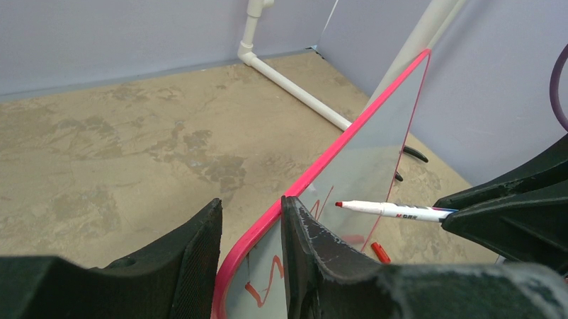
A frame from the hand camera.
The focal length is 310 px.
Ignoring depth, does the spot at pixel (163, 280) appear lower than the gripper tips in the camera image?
Yes.

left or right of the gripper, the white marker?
That's right.

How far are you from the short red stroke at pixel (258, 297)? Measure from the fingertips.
Estimated at 59 mm.

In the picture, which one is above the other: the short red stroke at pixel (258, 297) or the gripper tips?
The gripper tips appear above the short red stroke at pixel (258, 297) in the picture.

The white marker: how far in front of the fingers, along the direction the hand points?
Approximately 32 mm.

